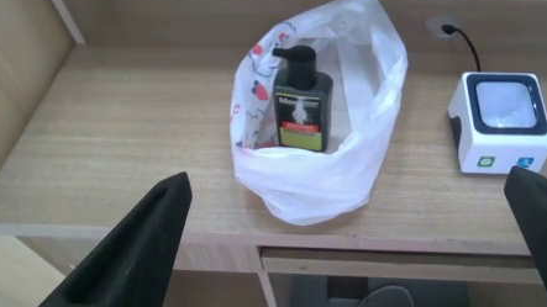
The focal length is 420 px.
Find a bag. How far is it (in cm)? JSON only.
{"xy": [313, 185], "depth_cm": 40.4}
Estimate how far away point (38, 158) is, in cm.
51.3
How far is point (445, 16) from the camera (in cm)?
66.6
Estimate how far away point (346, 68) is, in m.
0.582
